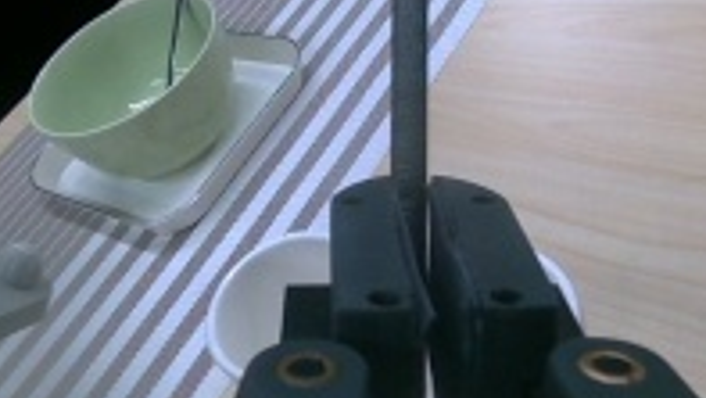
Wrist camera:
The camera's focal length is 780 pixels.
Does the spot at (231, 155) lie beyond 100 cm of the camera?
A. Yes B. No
B

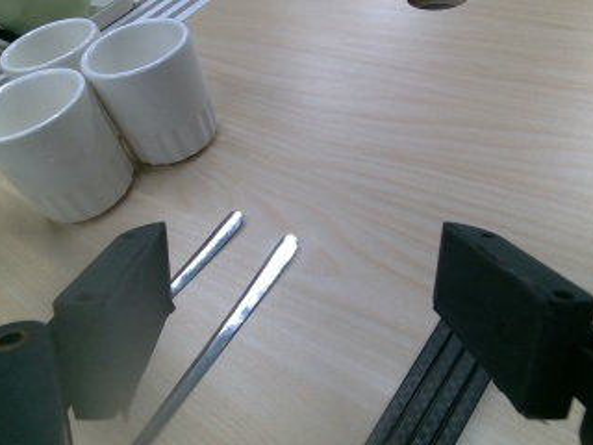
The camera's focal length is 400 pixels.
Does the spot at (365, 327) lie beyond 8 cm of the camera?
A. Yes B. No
A

